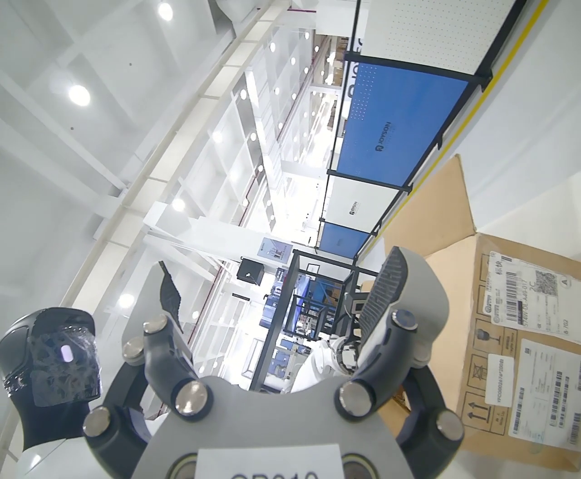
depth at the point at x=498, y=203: 125.6 centimeters.
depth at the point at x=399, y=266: 8.8 centimeters.
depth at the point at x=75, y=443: 33.4 centimeters.
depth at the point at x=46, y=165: 252.6 centimeters.
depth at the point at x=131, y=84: 311.4 centimeters.
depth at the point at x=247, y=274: 395.9 centimeters.
